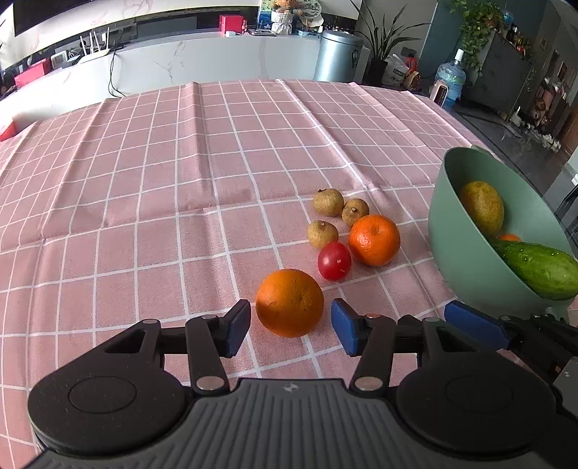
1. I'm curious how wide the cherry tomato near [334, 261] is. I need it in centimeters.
2.6 cm.
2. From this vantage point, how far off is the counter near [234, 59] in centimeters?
129.5 cm.
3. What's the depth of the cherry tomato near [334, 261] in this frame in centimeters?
19.3 cm.
